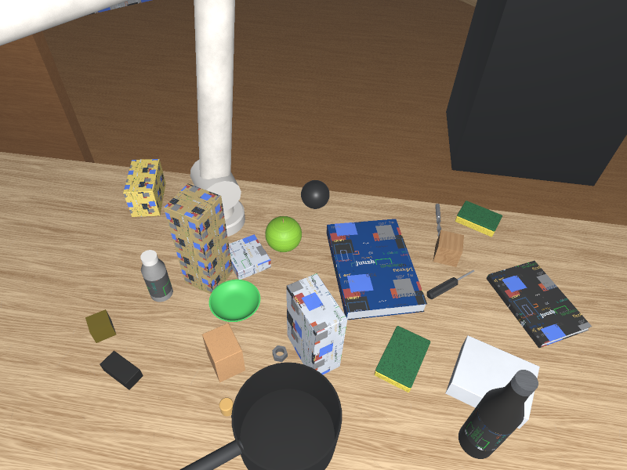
the nut at x=280, y=349 distance from lens: 0.883 m.
the spot at x=186, y=148 vs the box at x=145, y=188 nearer: The box at x=145, y=188.
the ball at x=315, y=194 depth: 1.103 m.
the nut at x=280, y=349 to the box at x=145, y=188 dist: 0.494 m.
estimated depth of the spot at x=358, y=446: 0.776 m.
